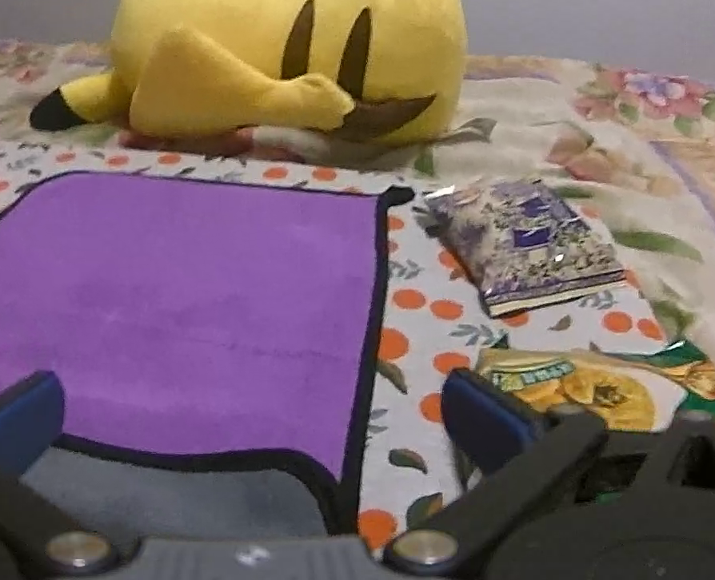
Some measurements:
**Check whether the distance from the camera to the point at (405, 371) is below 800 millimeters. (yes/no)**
Yes

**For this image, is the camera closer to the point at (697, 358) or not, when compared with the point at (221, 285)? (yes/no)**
Yes

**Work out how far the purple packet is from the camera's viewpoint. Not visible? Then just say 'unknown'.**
375 millimeters

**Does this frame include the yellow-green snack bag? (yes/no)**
Yes

